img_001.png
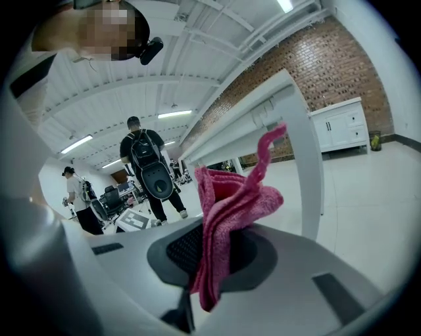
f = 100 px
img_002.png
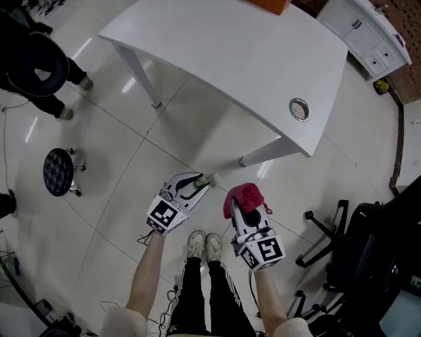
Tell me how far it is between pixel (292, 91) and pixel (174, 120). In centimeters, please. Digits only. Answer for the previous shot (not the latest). 476.8
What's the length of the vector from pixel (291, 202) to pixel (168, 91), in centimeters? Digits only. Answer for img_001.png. 352.6
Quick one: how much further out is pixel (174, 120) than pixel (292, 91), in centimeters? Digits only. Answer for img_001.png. 390.4
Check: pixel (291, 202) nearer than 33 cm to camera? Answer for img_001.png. No.
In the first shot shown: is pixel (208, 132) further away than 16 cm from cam Yes.
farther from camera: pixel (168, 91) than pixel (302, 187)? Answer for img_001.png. Yes.
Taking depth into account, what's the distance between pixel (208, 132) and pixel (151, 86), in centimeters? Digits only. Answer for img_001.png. 279.4
